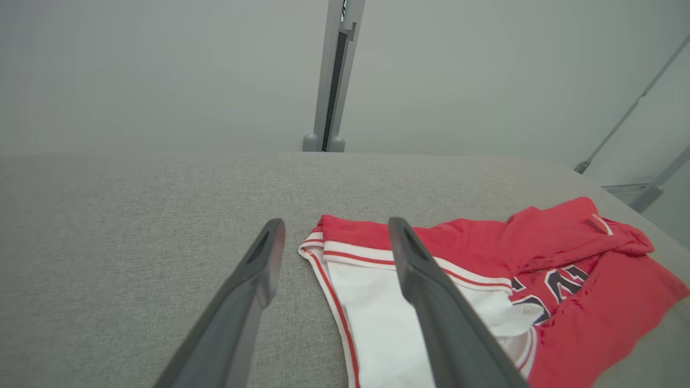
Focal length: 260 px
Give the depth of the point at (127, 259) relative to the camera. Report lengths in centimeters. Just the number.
20.1

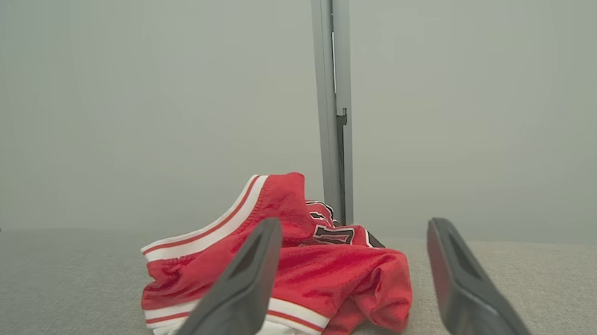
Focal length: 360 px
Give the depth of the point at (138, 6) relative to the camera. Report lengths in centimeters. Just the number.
80.9

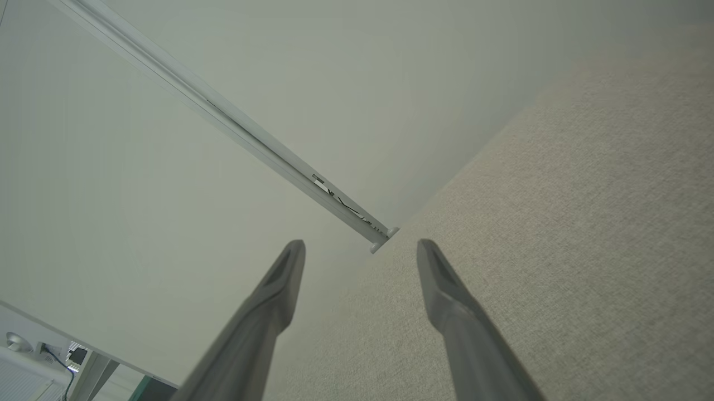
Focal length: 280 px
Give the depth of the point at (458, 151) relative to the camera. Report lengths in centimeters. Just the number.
68.4

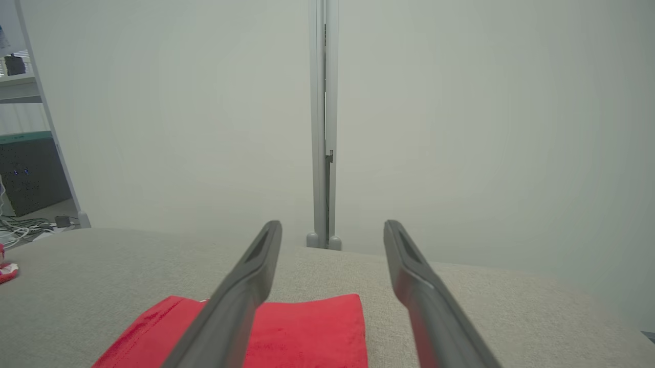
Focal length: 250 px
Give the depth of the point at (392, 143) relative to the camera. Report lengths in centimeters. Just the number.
64.7

